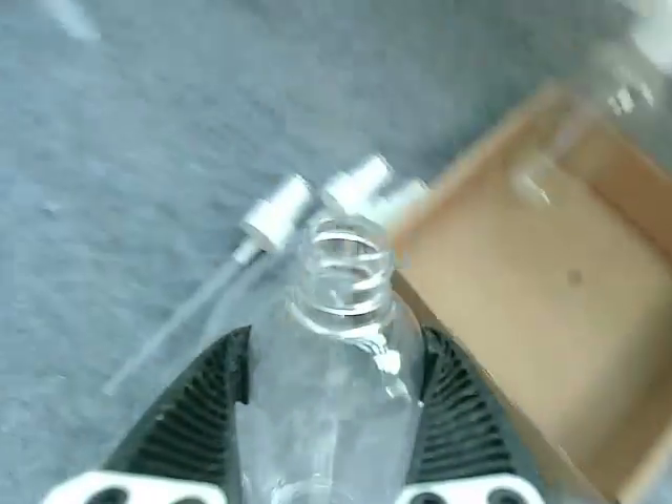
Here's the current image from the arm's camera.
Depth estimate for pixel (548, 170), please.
29.6 centimeters or so.
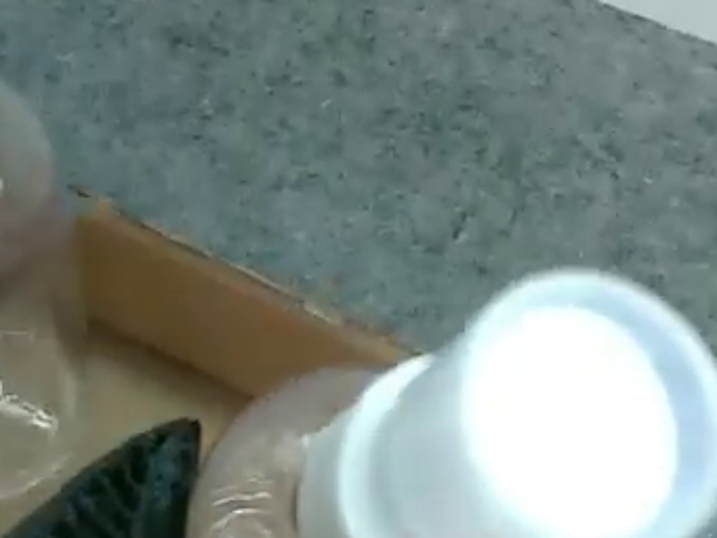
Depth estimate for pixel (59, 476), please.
18.7 centimeters or so.
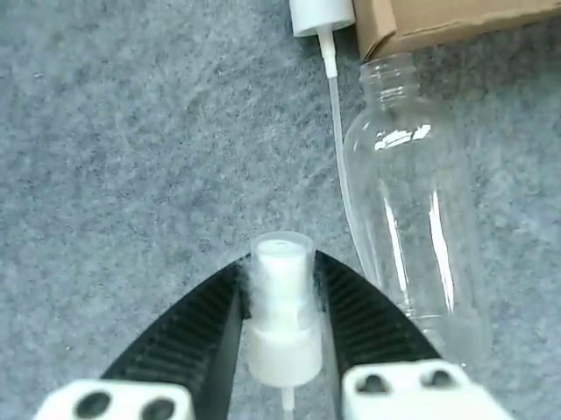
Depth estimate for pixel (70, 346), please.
19.2 centimeters or so.
